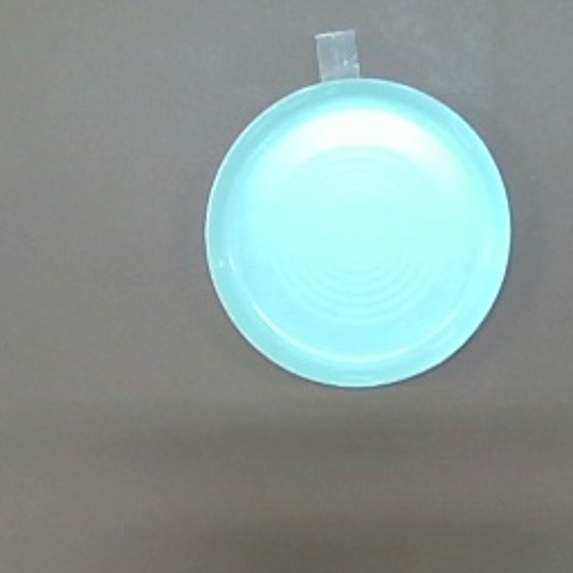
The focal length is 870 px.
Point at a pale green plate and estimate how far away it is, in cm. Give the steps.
Pixel: (360, 234)
Opposite edges: (265, 356), (451, 108)
Apparent size = sqrt((451 - 265)**2 + (356 - 108)**2) = 310 px
Real size ~ 18.8 cm
Distance = focal length * real size / apparent size = 870 * 18.8 / 310 = 52.8 cm
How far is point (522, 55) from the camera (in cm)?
50.9
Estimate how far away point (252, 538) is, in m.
0.584
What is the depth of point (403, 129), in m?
0.521
